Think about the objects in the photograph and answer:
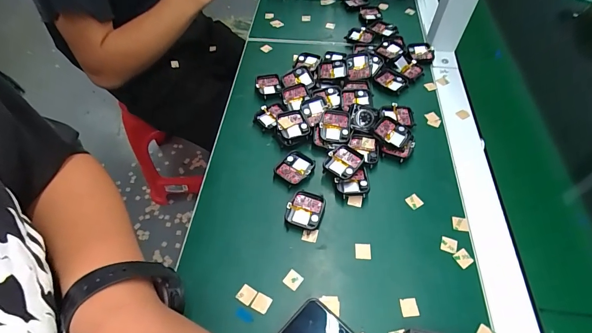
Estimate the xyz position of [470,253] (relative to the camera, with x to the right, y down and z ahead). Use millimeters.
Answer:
(177, 88, 332)

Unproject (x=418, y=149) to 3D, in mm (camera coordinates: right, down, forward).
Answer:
(154, -21, 414)

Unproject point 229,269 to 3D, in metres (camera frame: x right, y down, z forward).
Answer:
(-0.066, 0.102, 0.326)

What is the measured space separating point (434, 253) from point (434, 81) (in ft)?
0.877

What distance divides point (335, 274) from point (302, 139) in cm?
16.9

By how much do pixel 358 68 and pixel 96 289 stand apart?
417 millimetres

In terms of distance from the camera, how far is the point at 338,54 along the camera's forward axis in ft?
1.683

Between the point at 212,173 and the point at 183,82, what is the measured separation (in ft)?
1.454

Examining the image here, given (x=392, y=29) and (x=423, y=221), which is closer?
(x=423, y=221)

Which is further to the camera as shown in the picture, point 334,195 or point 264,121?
point 264,121

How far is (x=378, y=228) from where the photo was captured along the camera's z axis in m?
0.352

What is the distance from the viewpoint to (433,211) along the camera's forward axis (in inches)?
14.31

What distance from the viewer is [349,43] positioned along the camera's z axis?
1.765ft

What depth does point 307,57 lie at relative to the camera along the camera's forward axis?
1.659 feet

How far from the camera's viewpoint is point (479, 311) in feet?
0.983

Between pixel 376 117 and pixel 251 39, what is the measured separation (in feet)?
0.888

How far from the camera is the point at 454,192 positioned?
0.373 meters

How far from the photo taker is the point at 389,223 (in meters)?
0.357

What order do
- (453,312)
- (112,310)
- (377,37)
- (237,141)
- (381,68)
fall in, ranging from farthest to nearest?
(377,37), (381,68), (237,141), (453,312), (112,310)

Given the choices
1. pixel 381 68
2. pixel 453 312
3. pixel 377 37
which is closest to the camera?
pixel 453 312

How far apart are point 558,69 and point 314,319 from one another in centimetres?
167.6

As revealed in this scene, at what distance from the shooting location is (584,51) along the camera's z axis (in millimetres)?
1306
